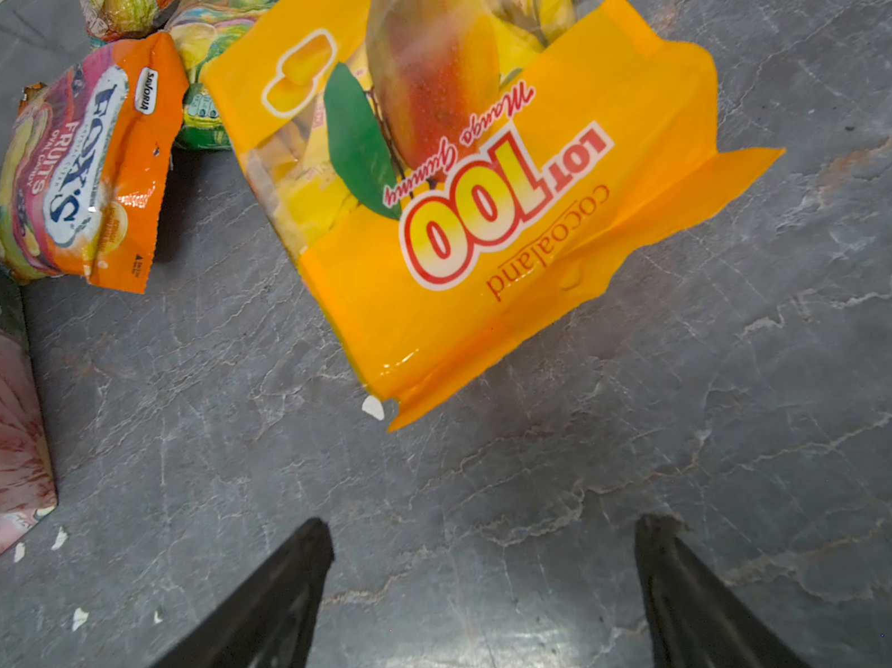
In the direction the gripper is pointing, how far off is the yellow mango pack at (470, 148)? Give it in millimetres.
67 mm
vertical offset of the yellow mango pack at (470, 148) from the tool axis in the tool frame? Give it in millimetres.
81 mm up
